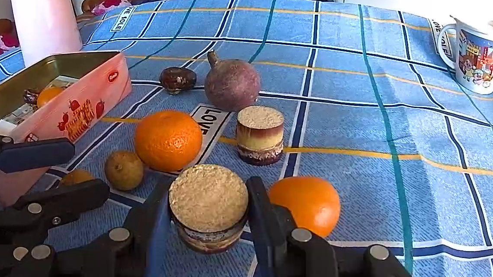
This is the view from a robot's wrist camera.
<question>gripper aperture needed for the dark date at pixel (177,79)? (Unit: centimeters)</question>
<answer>4.0cm, roughly.</answer>
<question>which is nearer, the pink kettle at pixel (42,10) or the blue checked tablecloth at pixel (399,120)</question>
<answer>That would be the blue checked tablecloth.</answer>
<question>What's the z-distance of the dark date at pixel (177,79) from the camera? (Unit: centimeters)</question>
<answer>I'd estimate 26.8cm.</answer>
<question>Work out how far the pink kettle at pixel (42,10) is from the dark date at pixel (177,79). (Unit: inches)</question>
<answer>The distance is about 13.9in.</answer>
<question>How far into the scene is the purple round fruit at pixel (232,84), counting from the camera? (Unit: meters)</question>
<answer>That's 0.217m.</answer>
